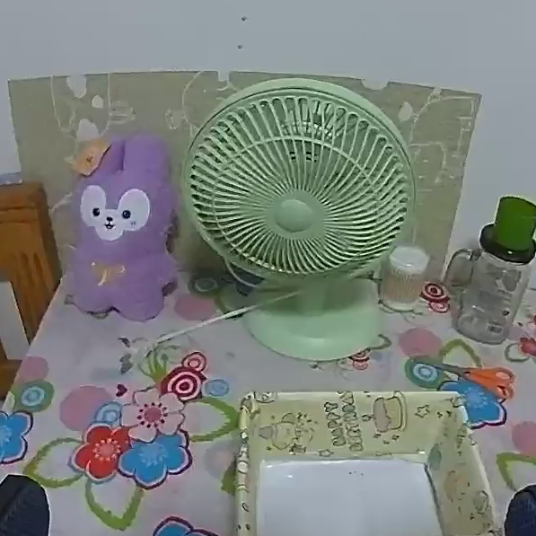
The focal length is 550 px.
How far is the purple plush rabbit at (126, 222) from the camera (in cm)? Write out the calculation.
True size: about 22.4 cm
Edge pixels: (118, 312), (134, 134)
Apparent size = sqrt((134 - 118)^2 + (312 - 134)^2) = 179 px
Depth = focal length * true size / apparent size = 550 * 22.4 / 179 = 68.8 cm
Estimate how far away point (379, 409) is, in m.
0.482
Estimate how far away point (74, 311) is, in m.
0.702
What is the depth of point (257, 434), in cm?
48.5
